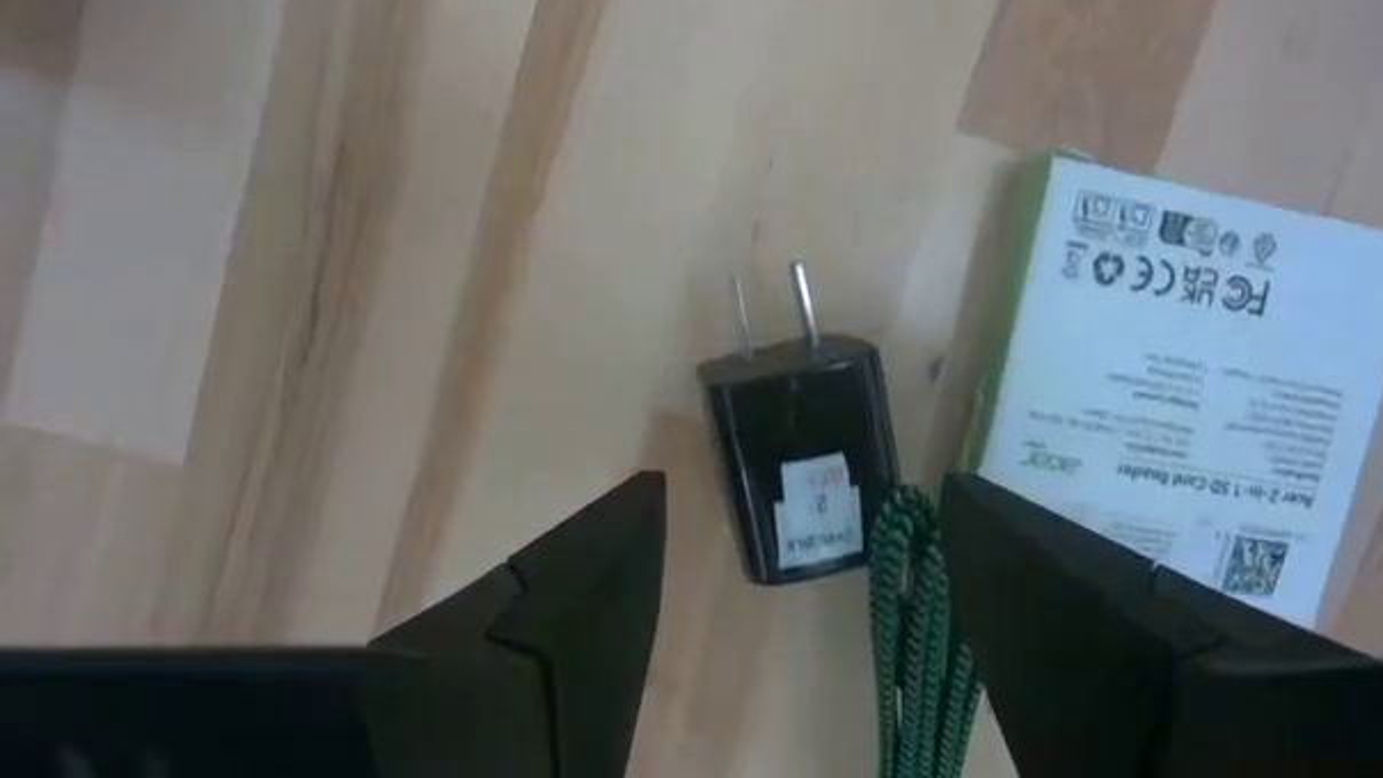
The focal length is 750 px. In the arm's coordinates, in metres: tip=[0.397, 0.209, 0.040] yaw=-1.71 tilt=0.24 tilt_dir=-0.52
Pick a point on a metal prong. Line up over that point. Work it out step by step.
Metal prong: at (795, 271)
Where the gripper would land: (786, 461)
Gap right in the picture ≈ 0.007 m
Gap up in the picture ≈ 0.032 m
Picture right, in the arm's axes = (cos(yaw), sin(yaw)) = (cos(-1.71), sin(-1.71)) = (-0.139, -0.990)
Picture up, in the arm's axes = (-sin(yaw), cos(yaw)) = (0.990, -0.139)
Move = gap right × picture right + gap up × picture up = 0.007 × (-0.139, -0.990) + 0.032 × (0.990, -0.139) = (0.031, -0.011) m
Target = tip + move = (0.397, 0.209) + (0.031, -0.011) = (0.428, 0.198) m
Distance to move = √(0.031² + (-0.011)²) = 0.033 m
Already lined up (within 0.02 m)? 0.033 ≥ 0.02, so no
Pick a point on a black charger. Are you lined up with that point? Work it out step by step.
Black charger: at (795, 390)
Where the gripper would land: (786, 461)
Gap right in the picture ≈ 0.001 m
Gap up in the picture ≈ 0.012 m
Picture right, in the arm's axes = (cos(yaw), sin(yaw)) = (cos(-1.71), sin(-1.71)) = (-0.139, -0.990)
Picture up, in the arm's axes = (-sin(yaw), cos(yaw)) = (0.990, -0.139)
Move = gap right × picture right + gap up × picture up = 0.001 × (-0.139, -0.990) + 0.012 × (0.990, -0.139) = (0.012, -0.003) m
Target = tip + move = (0.397, 0.209) + (0.012, -0.003) = (0.409, 0.206) m
Distance to move = √(0.012² + (-0.003)²) = 0.012 m
Lined up (within 0.02 m)? 0.012 < 0.02, so yes
